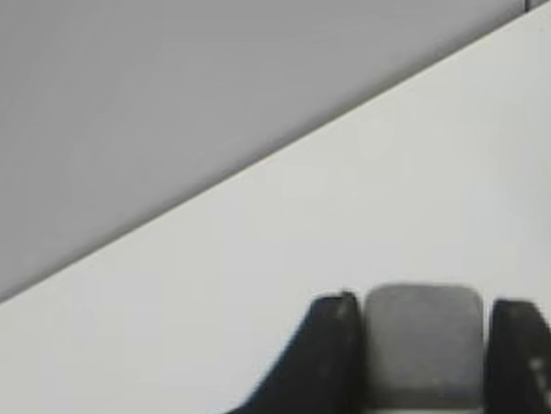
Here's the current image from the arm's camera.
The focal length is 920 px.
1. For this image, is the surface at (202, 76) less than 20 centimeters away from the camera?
No
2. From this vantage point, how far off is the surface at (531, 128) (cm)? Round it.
~33 centimeters
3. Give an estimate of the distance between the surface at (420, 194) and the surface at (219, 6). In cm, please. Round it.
~9 centimeters
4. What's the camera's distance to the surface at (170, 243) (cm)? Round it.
~33 centimeters
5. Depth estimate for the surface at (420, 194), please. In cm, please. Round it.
~32 centimeters
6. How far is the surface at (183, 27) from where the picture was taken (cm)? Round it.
~29 centimeters
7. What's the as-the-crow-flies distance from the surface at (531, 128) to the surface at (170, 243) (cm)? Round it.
~13 centimeters
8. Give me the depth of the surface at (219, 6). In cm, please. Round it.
~29 centimeters
